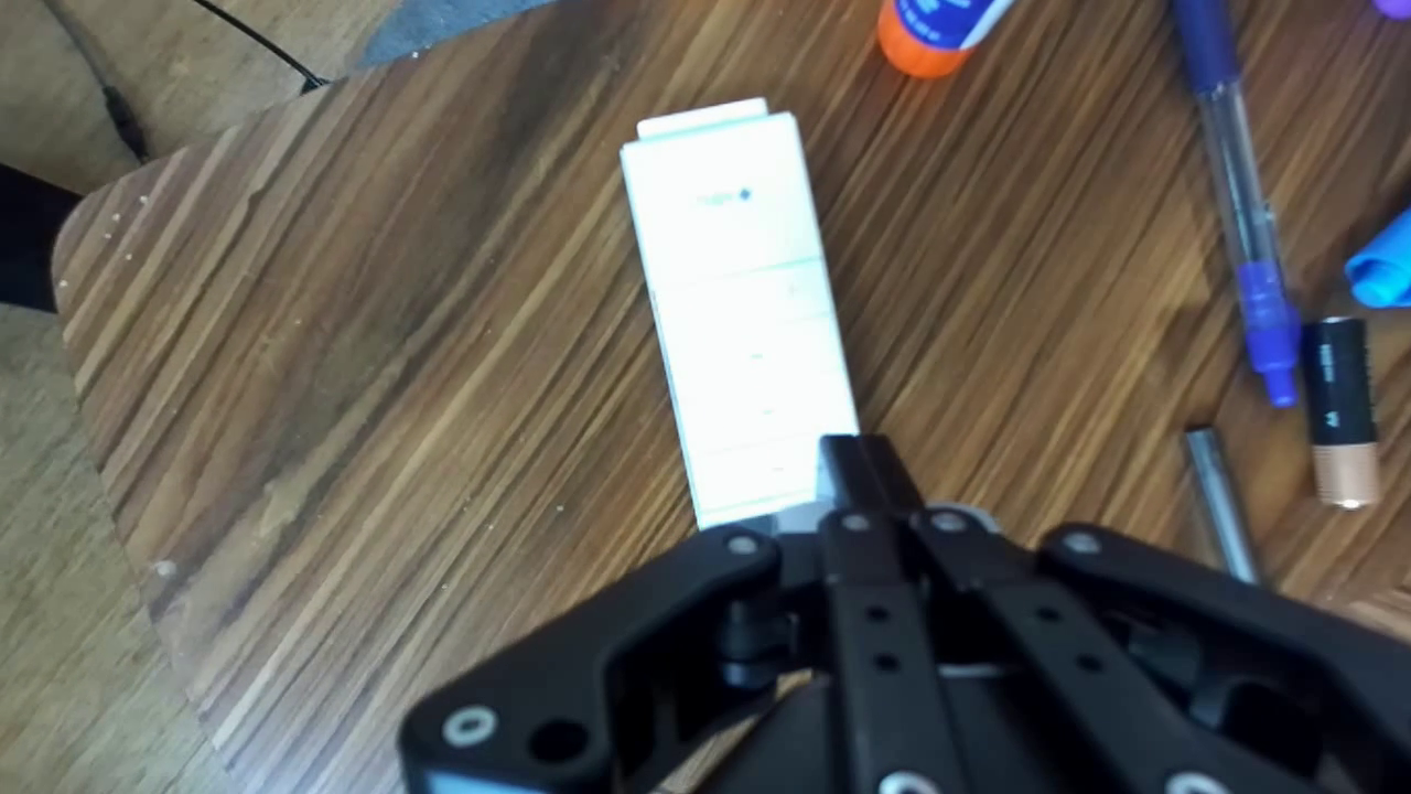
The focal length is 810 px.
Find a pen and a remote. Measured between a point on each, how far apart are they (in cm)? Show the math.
Pen: pixel (1235, 188), depth ≈ 21.3 cm
Remote: pixel (732, 298), depth ≈ 19.9 cm
Difference across the image ≈ 13.6 cm
Depth difference = 21.3 − 19.9 = 1.4 cm
Total distance = √(difference across the image² + depth difference²) = √(13.6² + 1.4²) = 13.7 cm
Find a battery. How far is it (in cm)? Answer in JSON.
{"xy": [1339, 409], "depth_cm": 20.8}
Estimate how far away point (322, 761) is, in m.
0.21
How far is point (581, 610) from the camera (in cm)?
10.5
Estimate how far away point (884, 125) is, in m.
0.22
